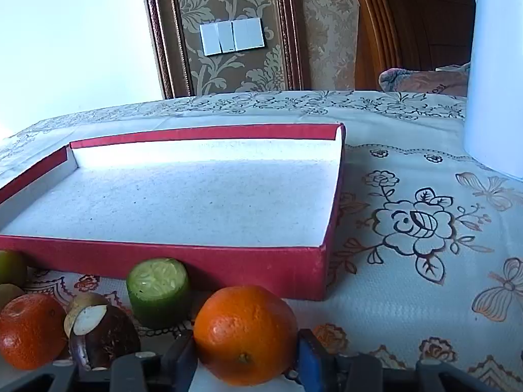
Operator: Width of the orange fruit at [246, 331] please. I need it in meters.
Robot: 0.036 m
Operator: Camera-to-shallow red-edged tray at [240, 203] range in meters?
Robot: 0.287 m
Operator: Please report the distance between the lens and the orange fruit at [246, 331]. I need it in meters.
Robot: 0.124 m
